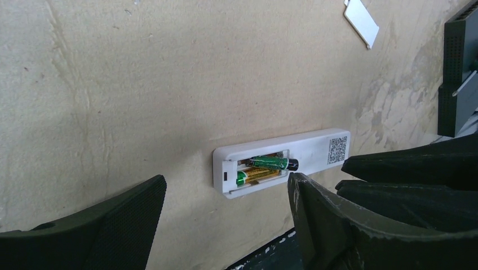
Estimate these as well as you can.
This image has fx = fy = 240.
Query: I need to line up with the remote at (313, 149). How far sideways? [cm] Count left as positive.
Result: -7.1
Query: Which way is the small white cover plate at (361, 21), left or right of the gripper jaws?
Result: right
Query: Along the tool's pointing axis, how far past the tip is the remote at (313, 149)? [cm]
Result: 5.6
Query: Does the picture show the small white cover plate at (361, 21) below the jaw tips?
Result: no
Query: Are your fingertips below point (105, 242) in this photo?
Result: no
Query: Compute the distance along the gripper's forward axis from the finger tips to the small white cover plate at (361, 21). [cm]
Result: 17.4
